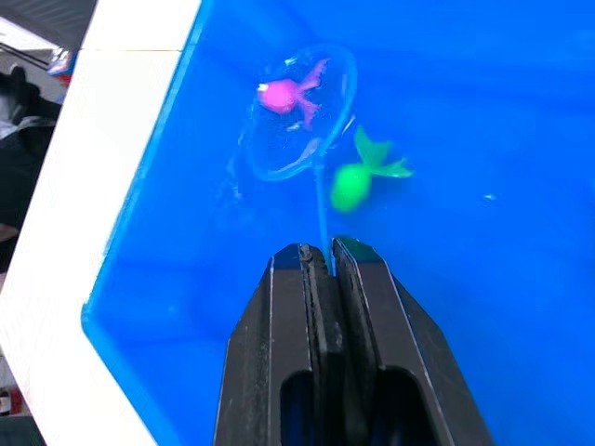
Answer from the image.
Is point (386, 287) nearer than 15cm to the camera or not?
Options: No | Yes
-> Yes
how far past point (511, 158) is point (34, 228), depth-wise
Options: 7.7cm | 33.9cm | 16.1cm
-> 33.9cm
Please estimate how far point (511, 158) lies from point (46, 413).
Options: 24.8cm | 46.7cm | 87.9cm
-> 46.7cm
